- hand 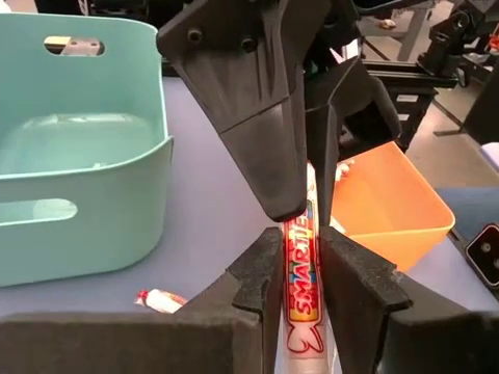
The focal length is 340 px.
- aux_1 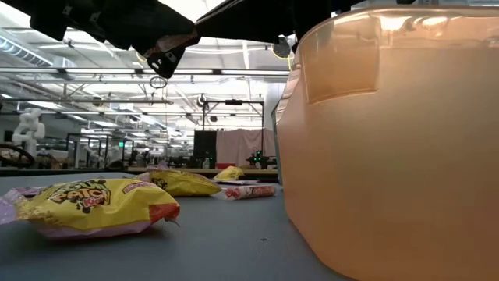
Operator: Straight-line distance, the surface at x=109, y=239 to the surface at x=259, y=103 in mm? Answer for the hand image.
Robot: 176
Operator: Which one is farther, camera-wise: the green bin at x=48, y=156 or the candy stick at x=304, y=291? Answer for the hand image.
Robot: green bin
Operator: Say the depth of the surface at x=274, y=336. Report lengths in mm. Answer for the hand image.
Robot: 76
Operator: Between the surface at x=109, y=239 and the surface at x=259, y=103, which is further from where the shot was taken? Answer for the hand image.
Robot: surface at x=109, y=239
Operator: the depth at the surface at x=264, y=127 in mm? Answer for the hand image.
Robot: 109
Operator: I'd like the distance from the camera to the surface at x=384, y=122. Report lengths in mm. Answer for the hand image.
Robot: 191
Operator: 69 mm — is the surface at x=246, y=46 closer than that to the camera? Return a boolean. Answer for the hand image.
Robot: false
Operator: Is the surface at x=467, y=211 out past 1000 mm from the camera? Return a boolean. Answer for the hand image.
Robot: false
